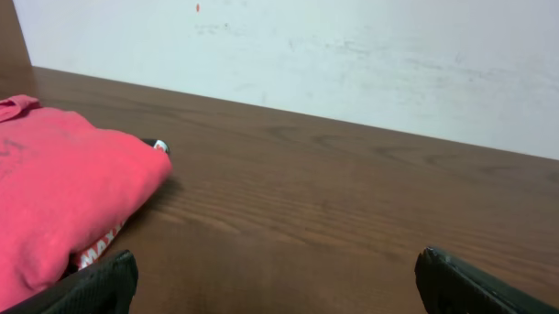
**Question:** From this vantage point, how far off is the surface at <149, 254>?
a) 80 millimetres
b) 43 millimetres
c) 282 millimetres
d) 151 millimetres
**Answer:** c)

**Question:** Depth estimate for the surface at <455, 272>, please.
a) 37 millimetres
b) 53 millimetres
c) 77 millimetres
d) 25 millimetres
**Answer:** c)

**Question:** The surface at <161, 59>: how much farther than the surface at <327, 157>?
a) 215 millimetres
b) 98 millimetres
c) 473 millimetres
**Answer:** b)

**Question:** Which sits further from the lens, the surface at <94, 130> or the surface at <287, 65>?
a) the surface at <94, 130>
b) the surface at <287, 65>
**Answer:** b)

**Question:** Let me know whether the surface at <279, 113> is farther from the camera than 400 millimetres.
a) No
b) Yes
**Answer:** b)

